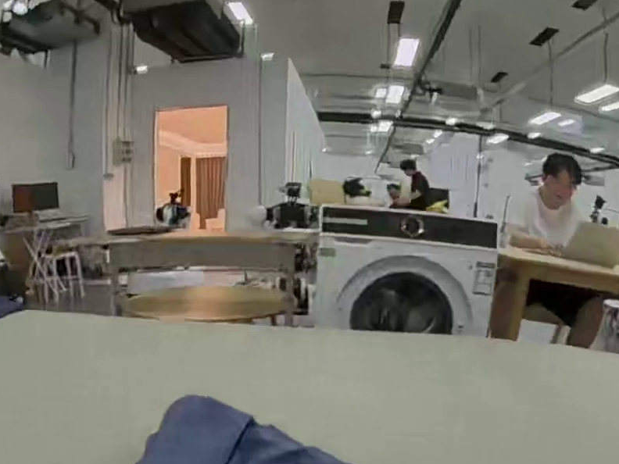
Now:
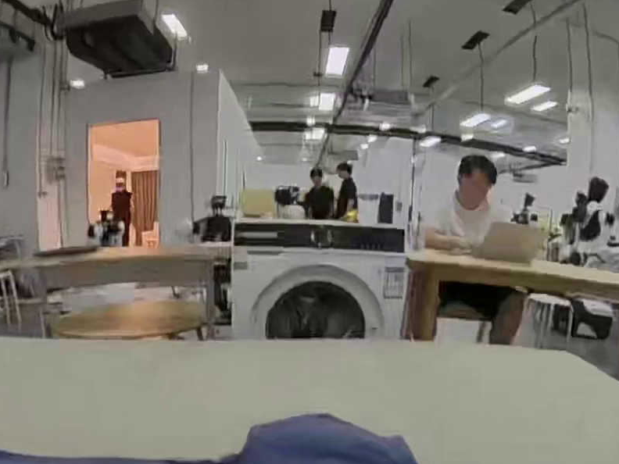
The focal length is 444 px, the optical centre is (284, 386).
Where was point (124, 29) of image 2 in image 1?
[192, 13]
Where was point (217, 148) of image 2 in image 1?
[286, 136]
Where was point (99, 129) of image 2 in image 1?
[166, 113]
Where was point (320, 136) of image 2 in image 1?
[386, 129]
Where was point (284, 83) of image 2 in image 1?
[351, 74]
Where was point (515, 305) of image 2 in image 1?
[595, 309]
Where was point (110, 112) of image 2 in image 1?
[177, 97]
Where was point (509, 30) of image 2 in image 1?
[578, 28]
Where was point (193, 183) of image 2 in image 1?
[260, 171]
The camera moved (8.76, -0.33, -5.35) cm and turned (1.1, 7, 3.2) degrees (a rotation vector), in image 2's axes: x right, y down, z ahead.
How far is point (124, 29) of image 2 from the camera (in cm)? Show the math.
Match in image 1: (192, 13)
Lens distortion: too large to triangulate
Depth ≈ 384.1 cm
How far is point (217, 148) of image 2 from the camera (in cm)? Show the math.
Match in image 1: (286, 136)
Lens distortion: too large to triangulate
Depth ≈ 564.8 cm
